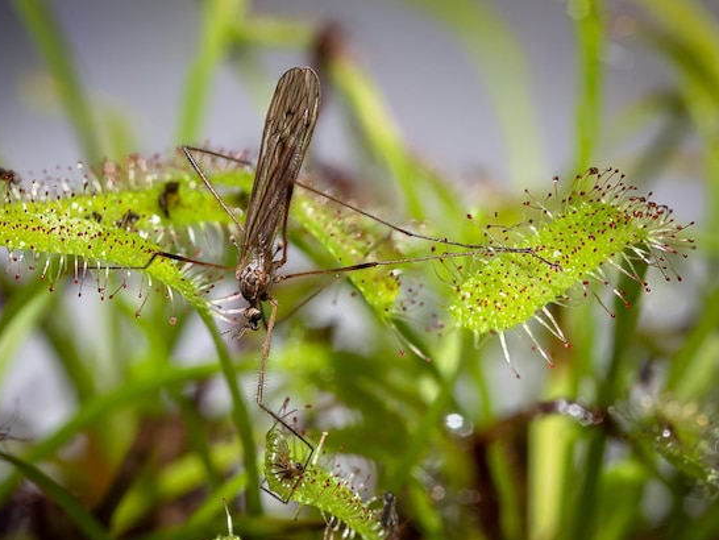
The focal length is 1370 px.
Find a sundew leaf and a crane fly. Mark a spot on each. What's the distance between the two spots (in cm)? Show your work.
Sundew leaf: pixel (90, 221), depth ≈ 8.0 cm
Crane fly: pixel (275, 210), depth ≈ 8.4 cm
Offset in the image plane ≈ 1.1 cm
Depth offset = 8.4 - 8.0 = 0.4 cm
Distance = √(offset in the image plane² + depth offset²) = √(1.1² + 0.4²) = 1.2 cm
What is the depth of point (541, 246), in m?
0.078
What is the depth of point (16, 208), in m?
0.080
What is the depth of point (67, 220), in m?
0.079
